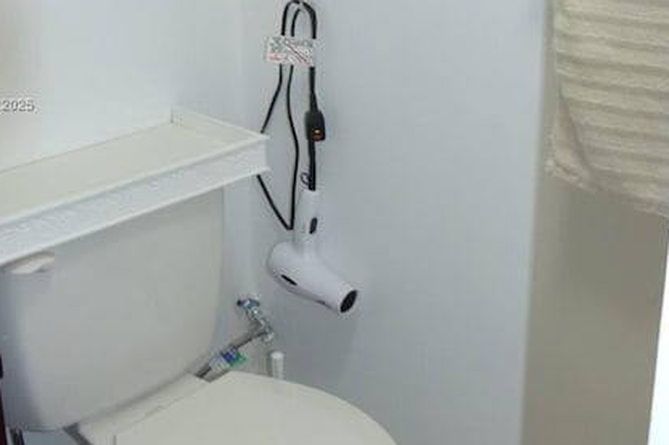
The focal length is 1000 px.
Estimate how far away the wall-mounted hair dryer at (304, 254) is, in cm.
182.7
